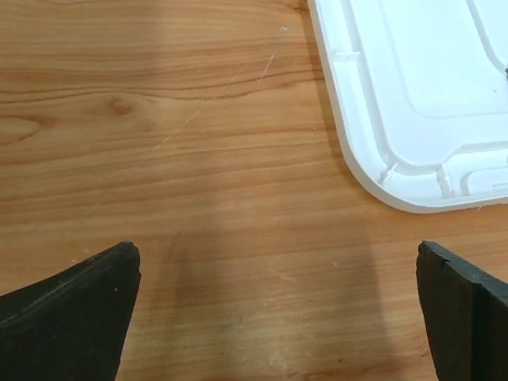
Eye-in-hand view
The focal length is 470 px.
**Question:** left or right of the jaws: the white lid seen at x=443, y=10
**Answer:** right

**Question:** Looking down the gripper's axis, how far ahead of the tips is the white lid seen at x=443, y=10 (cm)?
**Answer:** 14.4 cm

